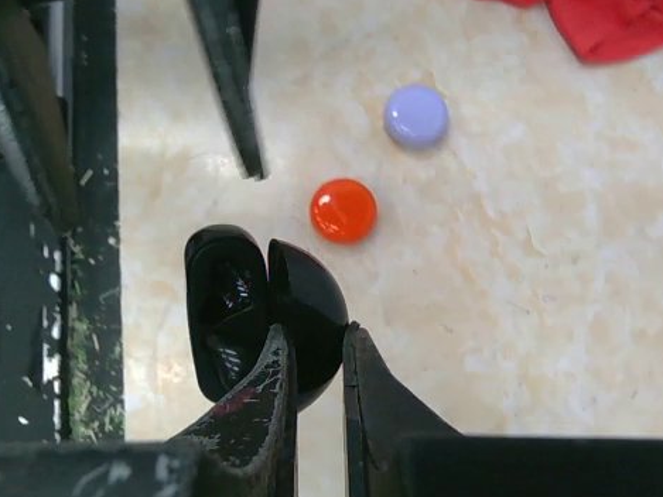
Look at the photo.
Which is the more distant of the black charging case @ <231, 308> and the orange disc @ <344, 211>? Use a full sentence.
=> Comparing how far the black charging case @ <231, 308> and the orange disc @ <344, 211> are from the camera, the farther is the orange disc.
what depth is the lavender disc @ <417, 116> at
I need it in millimetres. Use a full sentence.
=> Relative to the camera, the lavender disc @ <417, 116> sits at a depth of 420 mm.
please estimate depth for the point at <297, 195>
I need it in millimetres. Use a full sentence.
=> The point at <297, 195> appears at a camera distance of 420 mm.
How far back from the lens is the point at <304, 352>? I need it in millimetres. Use a full sentence.
=> Measured from the camera, the point at <304, 352> is 146 mm away.
The lavender disc @ <417, 116> from the orange disc @ <344, 211>, distance? I need it in millimetres. Use a full sentence.
=> In the real scene, the lavender disc @ <417, 116> and the orange disc @ <344, 211> are separated by 94 mm, point to point.
What is the depth value of the point at <167, 287>? I need it in millimetres. Use a full sentence.
=> The z-distance from the camera to the point at <167, 287> is 397 mm.
Depth to the point at <649, 84>, please. I need it in millimetres. Use a full sentence.
=> The estimated depth of the point at <649, 84> from the camera is 461 mm.
Please verify whether the lens is less than 700 mm from the point at <372, 235>. Return a boolean.
=> True
